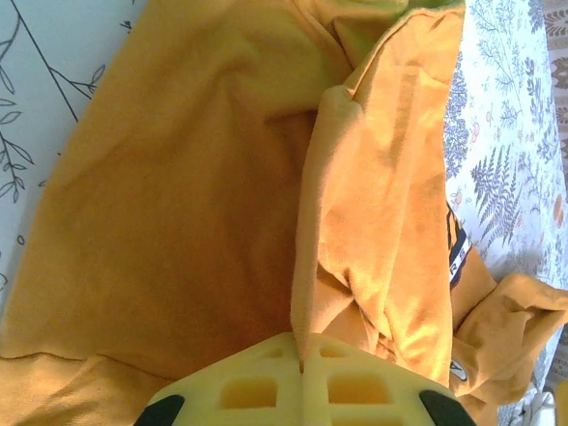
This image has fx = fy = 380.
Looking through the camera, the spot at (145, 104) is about 12.9 centimetres away.
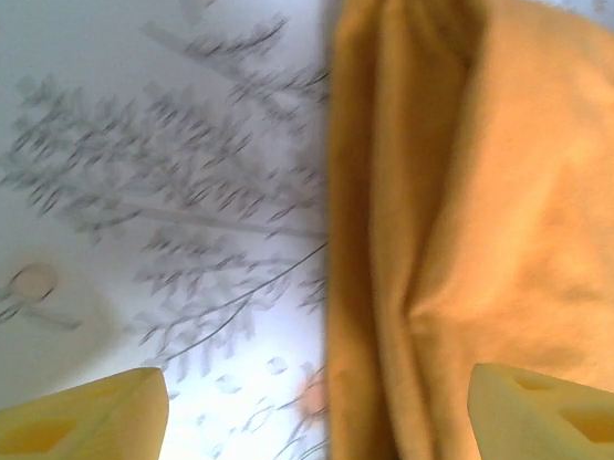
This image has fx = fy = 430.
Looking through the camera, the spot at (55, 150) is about 10.0 centimetres away.
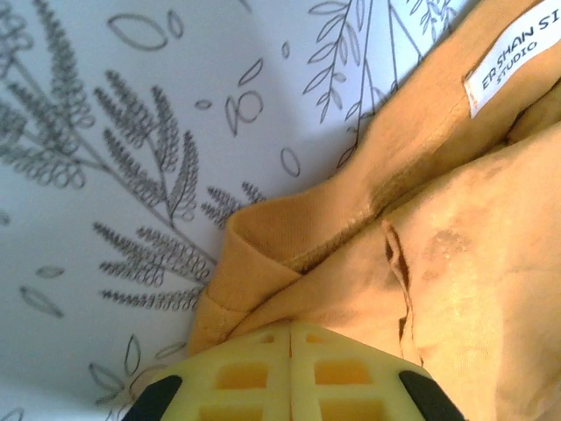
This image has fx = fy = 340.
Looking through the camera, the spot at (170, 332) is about 7.8 centimetres away.
